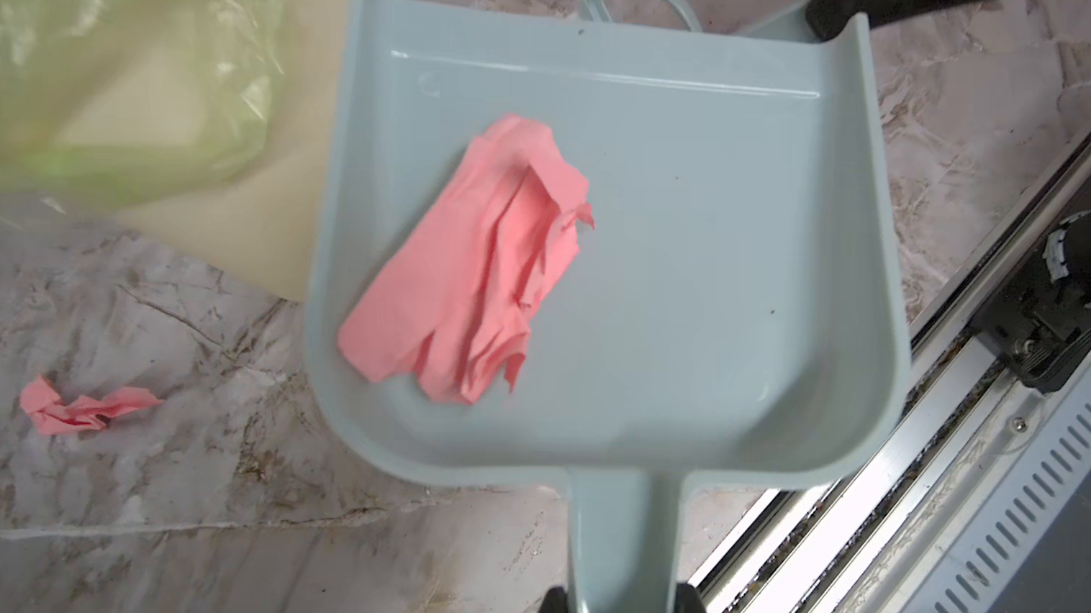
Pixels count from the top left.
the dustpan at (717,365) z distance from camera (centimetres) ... 12.0
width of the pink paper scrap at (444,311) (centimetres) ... 3.2
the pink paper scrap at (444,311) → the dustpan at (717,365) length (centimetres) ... 6.5
